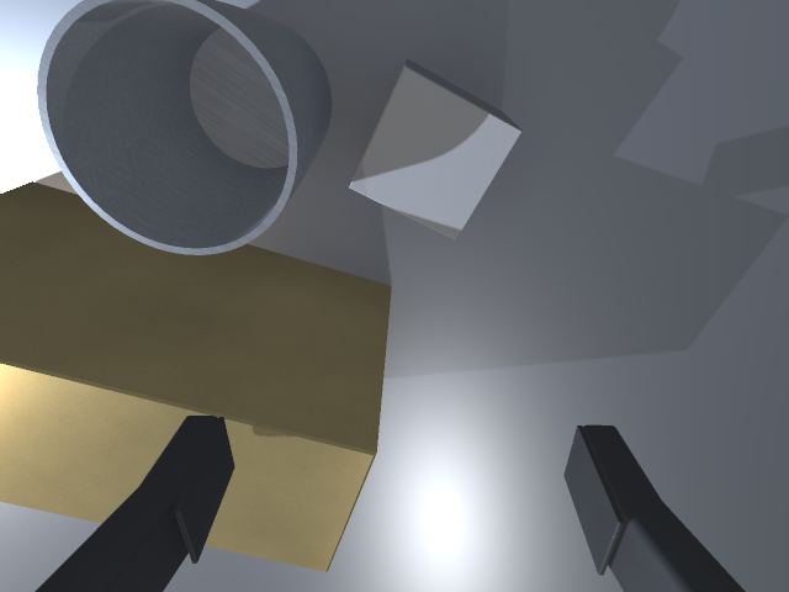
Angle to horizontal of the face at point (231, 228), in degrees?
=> about 89 deg
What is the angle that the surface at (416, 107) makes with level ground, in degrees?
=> about 0 deg
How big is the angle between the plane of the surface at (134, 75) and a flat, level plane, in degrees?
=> about 88 deg
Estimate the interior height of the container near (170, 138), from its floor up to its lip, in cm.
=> about 8 cm
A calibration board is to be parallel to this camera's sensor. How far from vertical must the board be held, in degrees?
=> about 61 deg
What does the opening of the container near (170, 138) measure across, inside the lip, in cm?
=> about 6 cm
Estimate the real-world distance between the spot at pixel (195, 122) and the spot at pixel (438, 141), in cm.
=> about 11 cm
